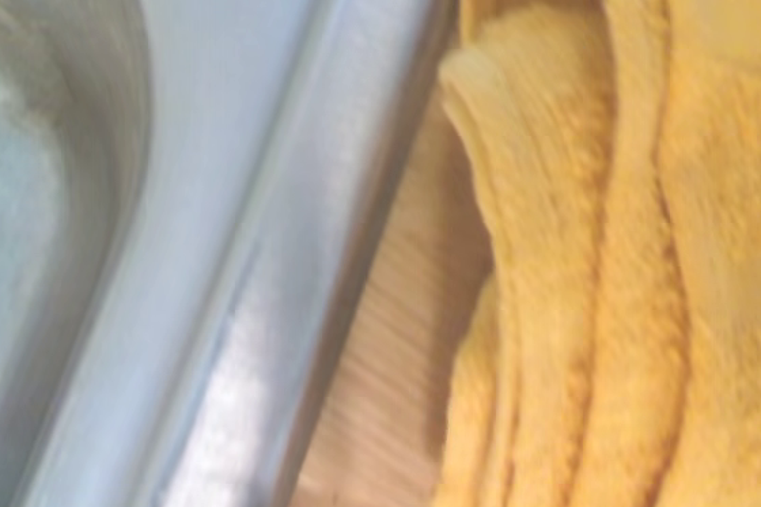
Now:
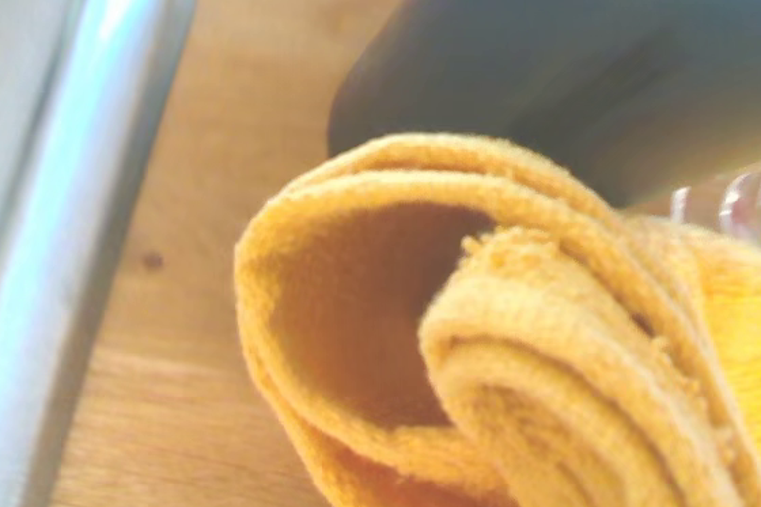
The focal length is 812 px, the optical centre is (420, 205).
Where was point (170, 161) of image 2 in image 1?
out of view
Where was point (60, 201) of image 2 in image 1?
out of view
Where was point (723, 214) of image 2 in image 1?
out of view
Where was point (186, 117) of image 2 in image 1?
out of view
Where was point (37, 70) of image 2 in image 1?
out of view
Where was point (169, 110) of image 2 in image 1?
out of view
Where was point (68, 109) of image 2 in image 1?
out of view
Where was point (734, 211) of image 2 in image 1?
out of view
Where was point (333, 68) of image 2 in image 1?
out of view
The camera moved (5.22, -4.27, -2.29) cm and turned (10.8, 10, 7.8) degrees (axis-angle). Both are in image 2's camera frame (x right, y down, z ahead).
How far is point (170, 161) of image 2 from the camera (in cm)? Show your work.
Same point in image 1: out of view, so can't triangulate
Depth: about 21.7 cm
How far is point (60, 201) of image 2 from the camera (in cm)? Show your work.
Same point in image 1: out of view, so can't triangulate
Depth: about 20.2 cm
